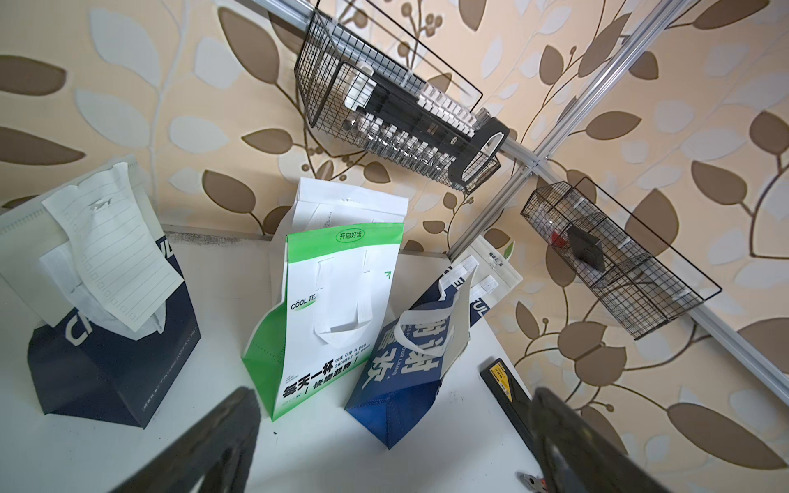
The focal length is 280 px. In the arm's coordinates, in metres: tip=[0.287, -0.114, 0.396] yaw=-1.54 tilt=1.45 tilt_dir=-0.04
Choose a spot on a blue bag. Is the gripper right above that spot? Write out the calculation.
Blue bag: at (406, 363)
Going straight down, the gripper lands: below the image
Error right in the image ≈ 0.171 m
Error up in the image ≈ 0.211 m
Image right, in the arm's axes = (cos(yaw), sin(yaw)) = (cos(-1.54), sin(-1.54)) = (0.031, -1.000)
Image up, in the arm's axes = (-sin(yaw), cos(yaw)) = (1.000, 0.031)
Move = error right · image right + error up · image up = 0.171 · (0.031, -1.000) + 0.211 · (1.000, 0.031) = (0.216, -0.164) m
Target = tip + move = (0.287, -0.114) + (0.216, -0.164) = (0.503, -0.278) m
Distance to move = √(0.216² + (-0.164)²) = 0.271 m
Lined up (within 0.02 m)? 0.271 ≥ 0.02, so no
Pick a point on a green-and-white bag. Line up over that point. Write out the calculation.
Green-and-white bag: at (324, 320)
Going straight down, the gripper lands: below the image
Error right in the image ≈ 0.019 m
Error up in the image ≈ 0.210 m
Image right, in the arm's axes = (cos(yaw), sin(yaw)) = (cos(-1.54), sin(-1.54)) = (0.031, -1.000)
Image up, in the arm's axes = (-sin(yaw), cos(yaw)) = (1.000, 0.031)
Move = error right · image right + error up · image up = 0.019 · (0.031, -1.000) + 0.210 · (1.000, 0.031) = (0.211, -0.012) m
Target = tip + move = (0.287, -0.114) + (0.211, -0.012) = (0.498, -0.126) m
Distance to move = √(0.211² + (-0.012)²) = 0.211 m
Already lined up (within 0.02 m)? 0.211 ≥ 0.02, so no
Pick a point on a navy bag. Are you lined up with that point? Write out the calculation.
Navy bag: at (110, 358)
Going straight down, the gripper lands: below the image
Error right in the image ≈ -0.161 m
Error up in the image ≈ 0.104 m
Image right, in the arm's axes = (cos(yaw), sin(yaw)) = (cos(-1.54), sin(-1.54)) = (0.031, -1.000)
Image up, in the arm's axes = (-sin(yaw), cos(yaw)) = (1.000, 0.031)
Move = error right · image right + error up · image up = -0.161 · (0.031, -1.000) + 0.104 · (1.000, 0.031) = (0.099, 0.164) m
Target = tip + move = (0.287, -0.114) + (0.099, 0.164) = (0.386, 0.050) m
Distance to move = √(0.099² + 0.164²) = 0.192 m
Lined up (within 0.02 m)? 0.192 ≥ 0.02, so no
